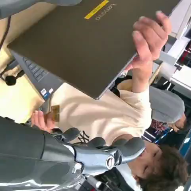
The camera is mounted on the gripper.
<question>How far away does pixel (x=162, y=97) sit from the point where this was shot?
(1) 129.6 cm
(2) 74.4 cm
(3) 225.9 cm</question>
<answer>3</answer>
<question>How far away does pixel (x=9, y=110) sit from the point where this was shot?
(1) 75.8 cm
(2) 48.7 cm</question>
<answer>2</answer>
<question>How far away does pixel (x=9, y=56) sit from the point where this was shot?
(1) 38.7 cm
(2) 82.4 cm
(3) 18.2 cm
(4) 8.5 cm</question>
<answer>1</answer>
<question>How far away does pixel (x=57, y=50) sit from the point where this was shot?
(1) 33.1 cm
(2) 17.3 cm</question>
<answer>1</answer>
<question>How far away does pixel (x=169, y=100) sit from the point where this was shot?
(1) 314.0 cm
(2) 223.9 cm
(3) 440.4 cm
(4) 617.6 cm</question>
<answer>2</answer>
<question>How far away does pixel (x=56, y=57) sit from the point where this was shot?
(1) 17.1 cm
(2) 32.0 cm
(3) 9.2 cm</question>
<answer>2</answer>
